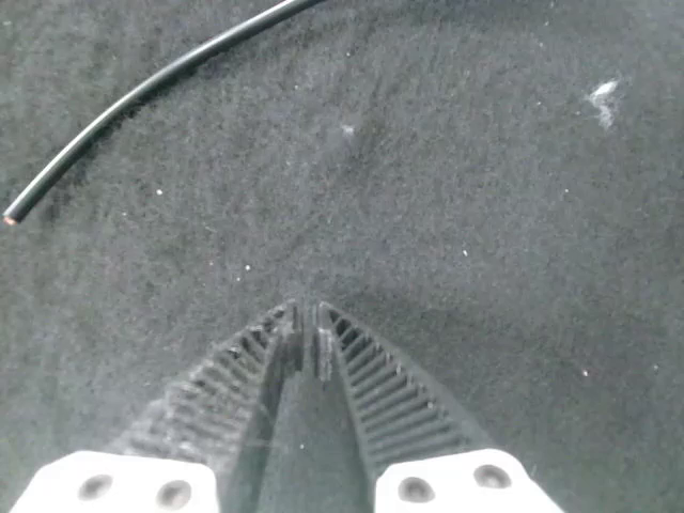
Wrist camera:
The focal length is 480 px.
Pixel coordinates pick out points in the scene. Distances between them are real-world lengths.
[request] How much is the distance from point (496, 469) to point (246, 74)? No need to be exact.
[reply] ~5 in
[request] Need depth of point (246, 74) from the camera. No need to be exact.
[reply] ~6 in
[request] How far away from the viewer does point (271, 143) sit? No need to be exact.
[reply] ~6 in
[request] If I'm looking through this camera, how far away is point (115, 250)? No need to be exact.
[reply] ~6 in
[request] Please tell me the depth of point (496, 469) as seen from the camera. No need to be exact.
[reply] ~3 in
[request] Tell me the distance from the viewpoint to point (44, 173). No need to be exact.
[reply] ~6 in
